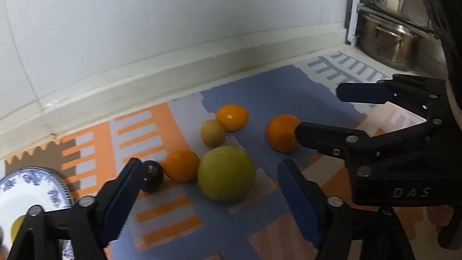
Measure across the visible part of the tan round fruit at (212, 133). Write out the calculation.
True size ~ 2.7 cm
Edges: (200, 133), (225, 133)
Size in the image = 225 - 200 = 25 px
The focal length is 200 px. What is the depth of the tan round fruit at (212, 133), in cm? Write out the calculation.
Depth = focal length * true size / size in the image = 200 * 2.7 / 25 = 21.6 cm
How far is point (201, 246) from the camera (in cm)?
13.3
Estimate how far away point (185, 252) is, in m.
0.128
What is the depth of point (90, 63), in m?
0.244
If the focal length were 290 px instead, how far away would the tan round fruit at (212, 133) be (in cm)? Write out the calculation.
Depth = focal length * true size / size in the image = 290 * 2.7 / 25 = 31.3 cm
